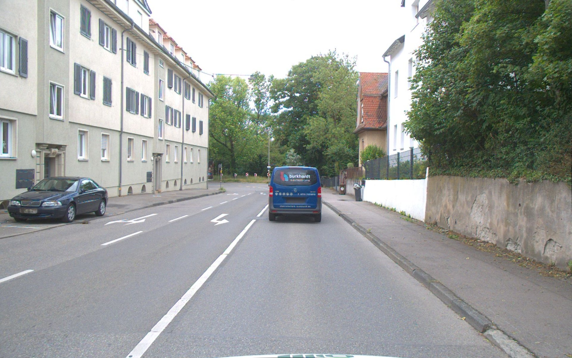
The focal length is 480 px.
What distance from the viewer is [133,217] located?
62.6ft

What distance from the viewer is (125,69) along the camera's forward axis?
29289mm

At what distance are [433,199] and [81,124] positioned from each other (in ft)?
56.1

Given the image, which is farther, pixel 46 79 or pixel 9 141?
pixel 46 79

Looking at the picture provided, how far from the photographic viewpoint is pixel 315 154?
2473 inches

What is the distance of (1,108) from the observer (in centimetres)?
1697

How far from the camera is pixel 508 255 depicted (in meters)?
9.43

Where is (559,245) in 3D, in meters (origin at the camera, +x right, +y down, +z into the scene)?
(4.61, 1.14, 8.23)

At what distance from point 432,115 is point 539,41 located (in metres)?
5.57

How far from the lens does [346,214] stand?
19.2 metres

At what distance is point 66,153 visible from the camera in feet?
72.5

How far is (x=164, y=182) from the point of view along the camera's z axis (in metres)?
39.2

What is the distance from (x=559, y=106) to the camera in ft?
29.0

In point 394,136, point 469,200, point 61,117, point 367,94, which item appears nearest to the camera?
point 469,200

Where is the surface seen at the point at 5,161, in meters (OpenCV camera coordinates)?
(-10.29, -0.49, 17.33)

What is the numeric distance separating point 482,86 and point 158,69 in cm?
2868

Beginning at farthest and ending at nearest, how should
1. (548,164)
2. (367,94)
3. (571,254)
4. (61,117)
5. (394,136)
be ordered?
(367,94)
(394,136)
(61,117)
(548,164)
(571,254)

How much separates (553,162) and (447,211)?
5768mm

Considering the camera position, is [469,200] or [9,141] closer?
[469,200]

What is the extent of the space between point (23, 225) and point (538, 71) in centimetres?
1433

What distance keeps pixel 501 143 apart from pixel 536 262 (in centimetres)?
304

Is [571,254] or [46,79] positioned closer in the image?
[571,254]

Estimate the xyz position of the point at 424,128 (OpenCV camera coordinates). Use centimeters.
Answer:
(380, -129, 1368)
